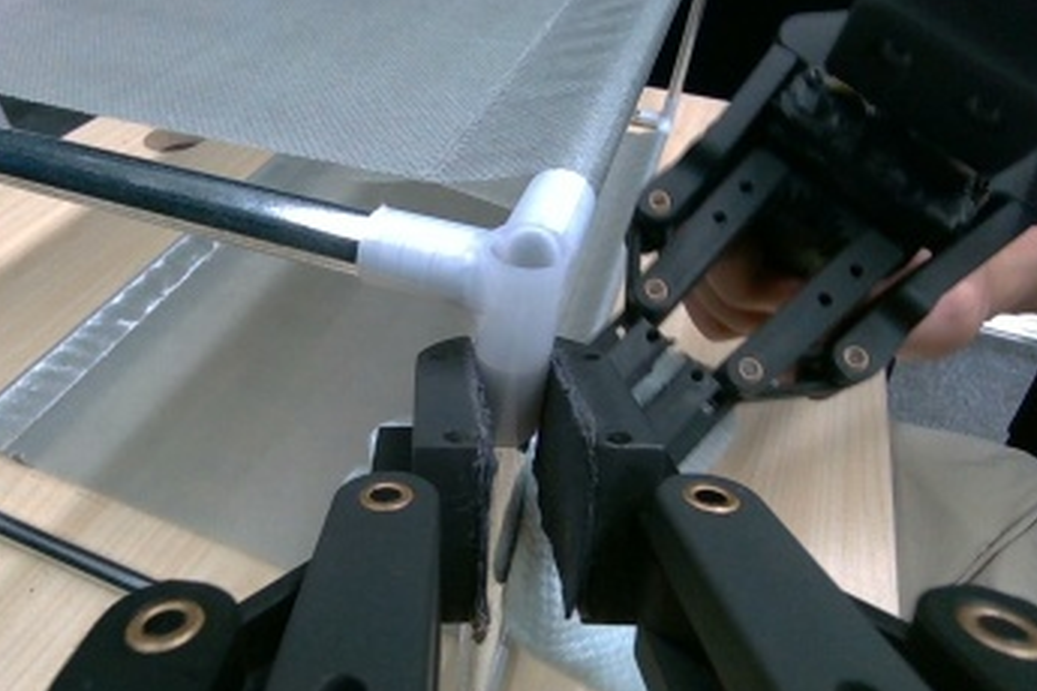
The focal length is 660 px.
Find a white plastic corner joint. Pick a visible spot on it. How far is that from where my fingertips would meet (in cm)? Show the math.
Where the fingertips would meet: pixel (506, 391), depth ≈ 11.4 cm
White plastic corner joint: pixel (497, 268), depth ≈ 8.6 cm
Ahead = object depth - fingertip depth = 8.6 - 11.4 = -2.8 cm
Right of the fingertips ≈ -0.3 cm
Down from the fingertips ≈ -1.8 cm
Total distance = √(ahead² + right² + down²) = √((-2.8)² + (-0.3)² + (-1.8)²) = 3.3 cm
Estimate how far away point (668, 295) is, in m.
0.15
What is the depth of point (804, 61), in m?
0.14
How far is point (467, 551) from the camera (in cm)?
7.7
